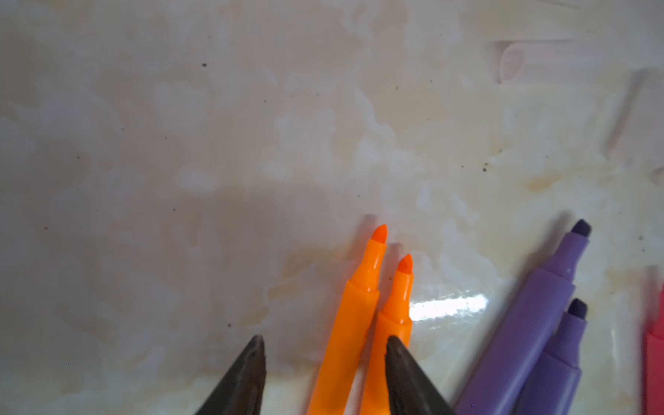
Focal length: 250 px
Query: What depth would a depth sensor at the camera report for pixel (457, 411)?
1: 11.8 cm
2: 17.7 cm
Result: 1
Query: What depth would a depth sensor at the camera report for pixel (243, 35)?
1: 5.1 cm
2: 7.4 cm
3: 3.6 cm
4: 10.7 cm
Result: 4
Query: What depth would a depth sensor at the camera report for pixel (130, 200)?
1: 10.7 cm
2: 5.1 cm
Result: 1
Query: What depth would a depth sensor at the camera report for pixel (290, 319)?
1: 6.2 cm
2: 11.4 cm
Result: 2
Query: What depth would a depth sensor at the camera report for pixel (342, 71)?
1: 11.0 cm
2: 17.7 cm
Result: 1
